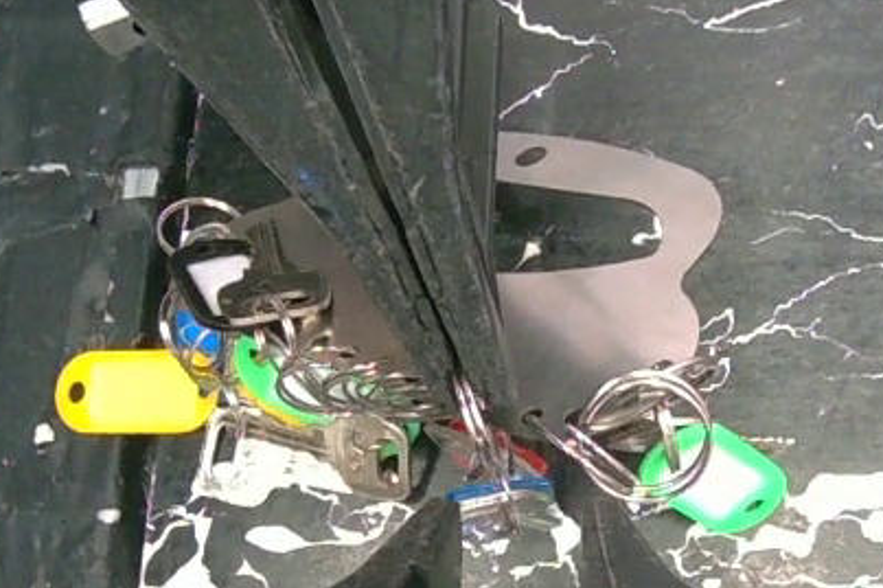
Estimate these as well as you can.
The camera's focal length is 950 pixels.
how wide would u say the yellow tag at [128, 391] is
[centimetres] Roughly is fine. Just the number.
2
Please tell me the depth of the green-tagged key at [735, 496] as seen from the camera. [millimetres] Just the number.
214
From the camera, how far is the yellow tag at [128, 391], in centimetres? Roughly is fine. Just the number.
24
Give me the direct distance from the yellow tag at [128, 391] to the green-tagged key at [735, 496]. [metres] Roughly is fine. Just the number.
0.15
